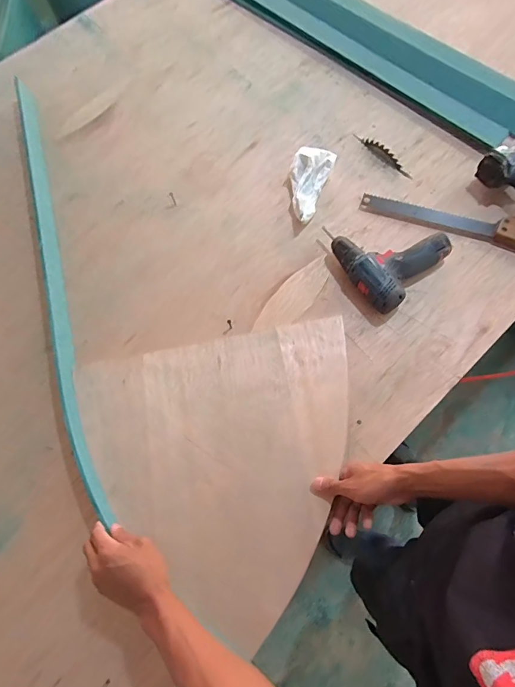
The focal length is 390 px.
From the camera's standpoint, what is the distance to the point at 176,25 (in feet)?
3.388

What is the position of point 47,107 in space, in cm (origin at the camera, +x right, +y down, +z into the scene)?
(-44.5, -49.8, 97.4)

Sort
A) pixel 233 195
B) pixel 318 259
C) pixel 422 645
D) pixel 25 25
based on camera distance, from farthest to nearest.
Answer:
1. pixel 25 25
2. pixel 233 195
3. pixel 318 259
4. pixel 422 645

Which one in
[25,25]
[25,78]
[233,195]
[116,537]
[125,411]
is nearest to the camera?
[116,537]

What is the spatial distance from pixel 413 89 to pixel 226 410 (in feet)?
2.633

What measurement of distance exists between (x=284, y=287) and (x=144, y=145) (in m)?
0.433

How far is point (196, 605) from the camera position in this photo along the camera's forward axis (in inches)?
21.86

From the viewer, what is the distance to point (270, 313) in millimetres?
719

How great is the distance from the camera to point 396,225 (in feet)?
2.554

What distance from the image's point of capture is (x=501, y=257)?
0.724m

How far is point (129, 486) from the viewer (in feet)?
1.952

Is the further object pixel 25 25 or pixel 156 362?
pixel 25 25

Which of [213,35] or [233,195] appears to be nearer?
[233,195]

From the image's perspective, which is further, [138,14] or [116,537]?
[138,14]

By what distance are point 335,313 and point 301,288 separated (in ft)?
0.260

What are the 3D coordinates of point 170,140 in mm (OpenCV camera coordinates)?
(-174, -414, 904)

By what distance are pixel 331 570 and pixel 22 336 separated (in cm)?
110.6

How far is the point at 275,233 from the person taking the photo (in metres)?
0.804

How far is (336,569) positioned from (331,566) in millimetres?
17

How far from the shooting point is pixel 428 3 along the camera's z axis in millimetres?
1070

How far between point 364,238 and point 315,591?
1.110 m

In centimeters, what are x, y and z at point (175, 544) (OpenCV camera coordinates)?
(-12.3, 30.5, 57.6)

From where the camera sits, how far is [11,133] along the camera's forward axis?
1.023 metres
